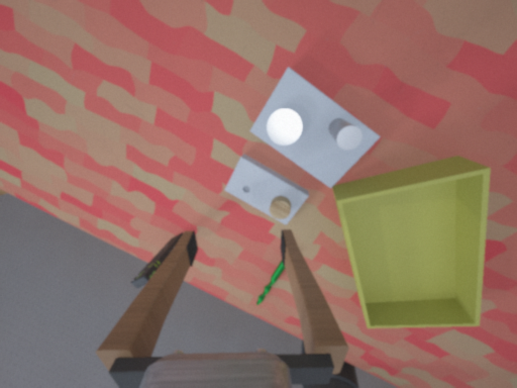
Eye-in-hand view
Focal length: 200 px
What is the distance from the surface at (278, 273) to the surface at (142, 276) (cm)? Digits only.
15

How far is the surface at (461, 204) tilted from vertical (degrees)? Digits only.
0

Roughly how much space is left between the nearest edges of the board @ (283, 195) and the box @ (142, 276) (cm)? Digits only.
10

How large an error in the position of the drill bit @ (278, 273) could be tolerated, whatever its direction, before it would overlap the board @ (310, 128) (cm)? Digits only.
10

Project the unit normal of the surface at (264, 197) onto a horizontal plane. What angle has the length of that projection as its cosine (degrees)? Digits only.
90

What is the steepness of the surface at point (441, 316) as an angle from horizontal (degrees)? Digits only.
90

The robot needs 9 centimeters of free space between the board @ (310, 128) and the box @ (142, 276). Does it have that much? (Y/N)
Y

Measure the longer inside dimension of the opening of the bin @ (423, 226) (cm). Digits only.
16

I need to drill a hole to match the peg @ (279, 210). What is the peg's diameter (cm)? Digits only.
2

